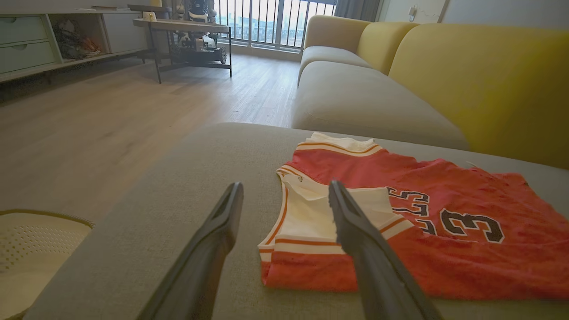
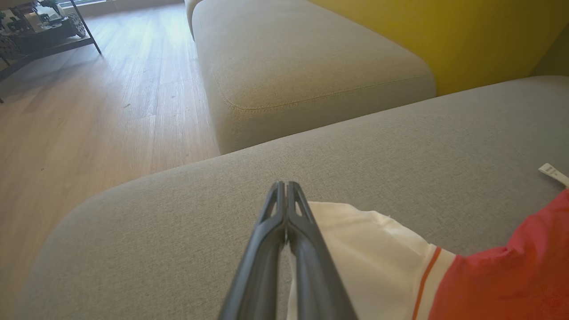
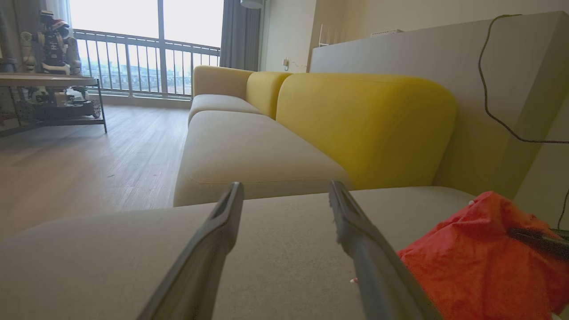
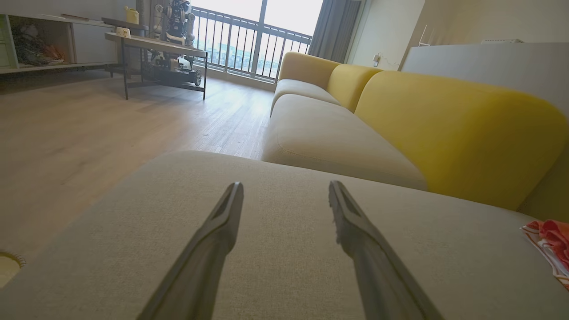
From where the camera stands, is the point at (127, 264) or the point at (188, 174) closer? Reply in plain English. The point at (127, 264), by the look of it.
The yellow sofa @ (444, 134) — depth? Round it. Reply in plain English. The depth is 30 inches.
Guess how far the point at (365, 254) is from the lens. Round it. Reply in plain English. It's 3 inches away.
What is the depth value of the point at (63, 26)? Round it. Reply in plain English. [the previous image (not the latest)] 83 inches from the camera.
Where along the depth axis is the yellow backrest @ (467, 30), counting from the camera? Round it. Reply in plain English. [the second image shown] Roughly 19 inches.
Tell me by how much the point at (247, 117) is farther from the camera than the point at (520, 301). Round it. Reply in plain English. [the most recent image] About 71 inches further away.
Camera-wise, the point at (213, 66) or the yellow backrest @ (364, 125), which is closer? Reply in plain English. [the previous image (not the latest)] The yellow backrest @ (364, 125) is closer to the camera.
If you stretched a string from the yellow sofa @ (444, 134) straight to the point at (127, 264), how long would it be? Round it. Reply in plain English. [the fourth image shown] The distance is about 37 inches.
